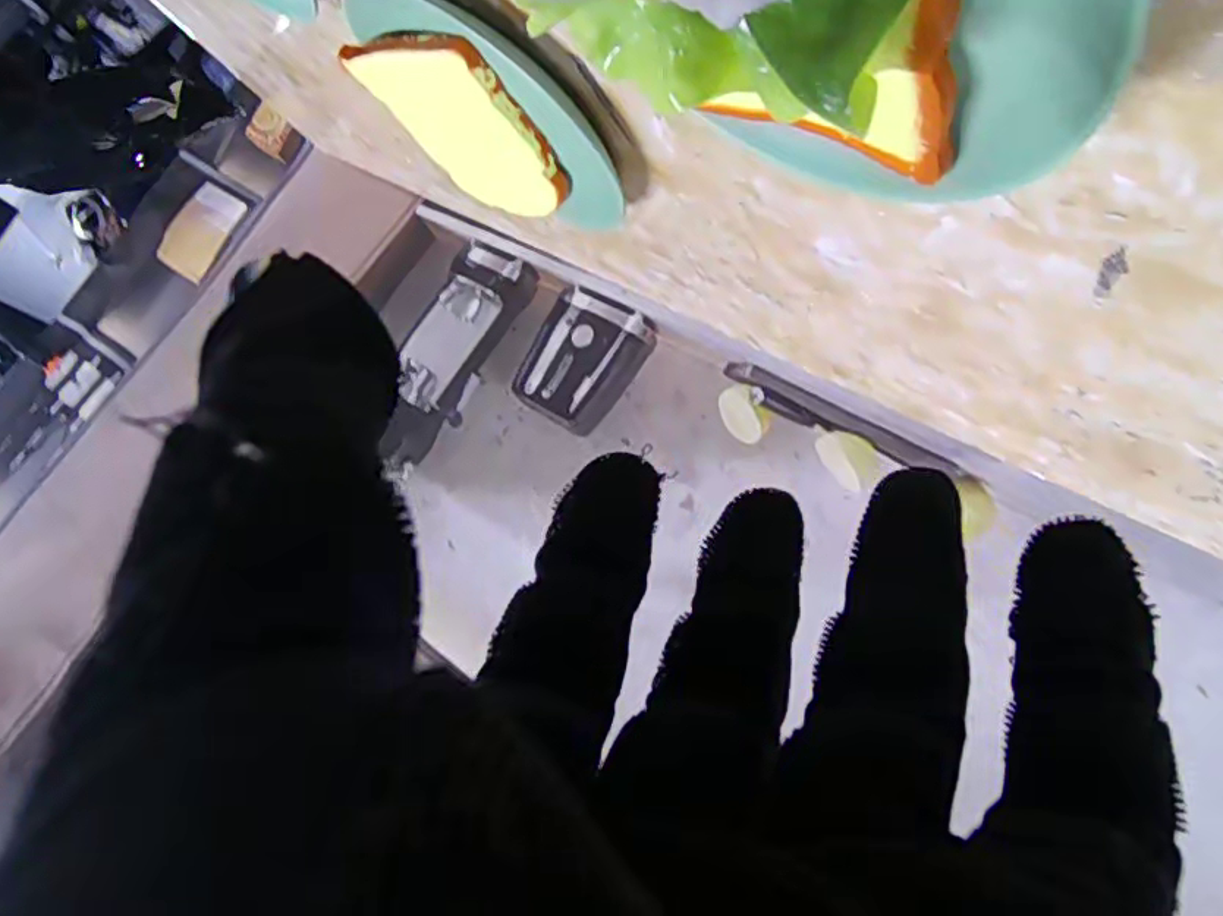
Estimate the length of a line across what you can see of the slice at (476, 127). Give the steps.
True size ≈ 12.8 cm
Opposite edges: (388, 35), (554, 208)
Size in the image = √((554 − 388)² + (208 − 35)²) = 240 px
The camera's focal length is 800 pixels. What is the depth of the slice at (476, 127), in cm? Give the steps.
Distance from the camera = focal length × true size / size in the image = 800 × 12.8 / 240 = 42.7 cm
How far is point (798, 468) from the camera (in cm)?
57.2
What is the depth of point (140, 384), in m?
0.847
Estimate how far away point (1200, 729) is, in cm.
42.0
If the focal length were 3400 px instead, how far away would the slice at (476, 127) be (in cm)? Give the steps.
Distance from the camera = focal length × true size / size in the image = 3400 × 12.8 / 240 = 181.3 cm
